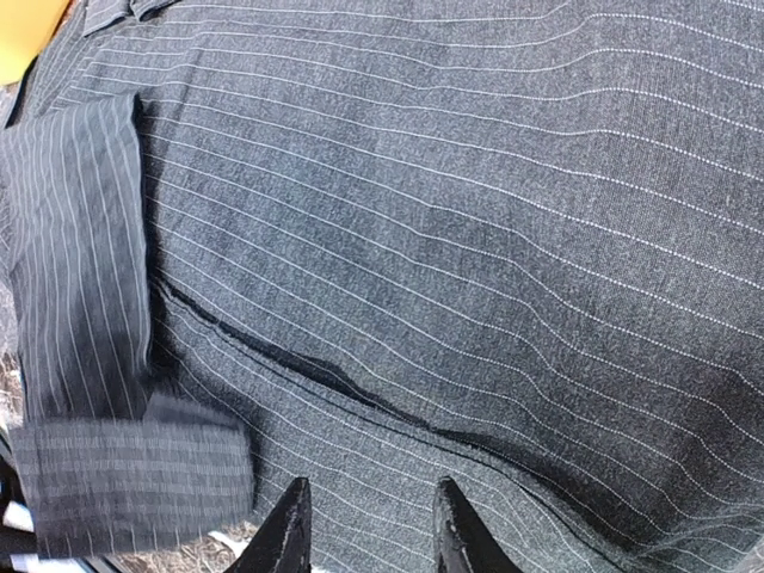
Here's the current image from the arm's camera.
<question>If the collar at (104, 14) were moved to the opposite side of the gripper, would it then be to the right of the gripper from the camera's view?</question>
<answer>yes</answer>
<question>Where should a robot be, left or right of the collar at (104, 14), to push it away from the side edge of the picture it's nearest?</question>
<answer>left</answer>
